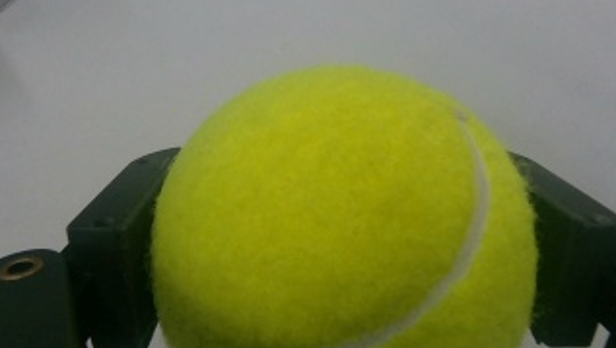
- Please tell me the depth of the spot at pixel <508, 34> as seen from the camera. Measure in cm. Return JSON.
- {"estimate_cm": 18.8}
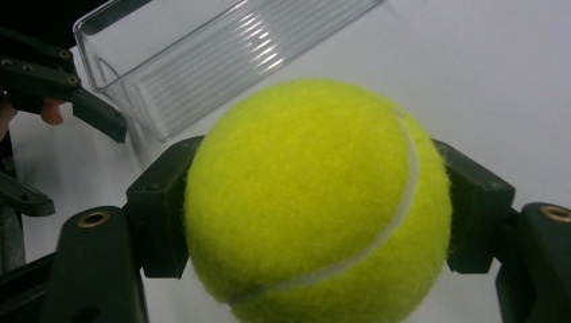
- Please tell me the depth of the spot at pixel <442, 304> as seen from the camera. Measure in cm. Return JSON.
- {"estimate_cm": 15.8}
